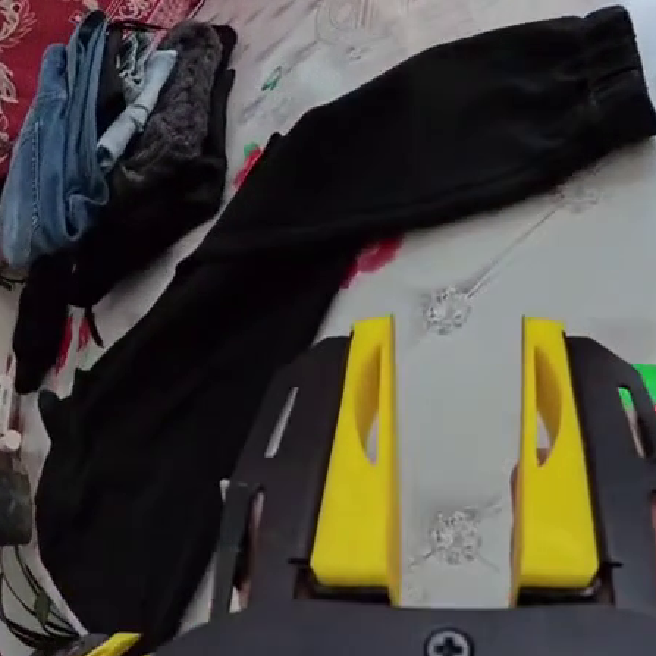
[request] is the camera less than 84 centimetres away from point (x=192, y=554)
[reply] Yes.
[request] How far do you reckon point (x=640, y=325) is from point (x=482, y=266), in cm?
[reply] 13.0 centimetres.
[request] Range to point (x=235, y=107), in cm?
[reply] 68.9 centimetres.
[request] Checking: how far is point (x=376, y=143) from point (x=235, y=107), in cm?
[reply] 44.0 centimetres.
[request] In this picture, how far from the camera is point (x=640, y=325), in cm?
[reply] 21.1 centimetres.
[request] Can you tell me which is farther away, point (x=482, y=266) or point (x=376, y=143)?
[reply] Point (x=376, y=143).
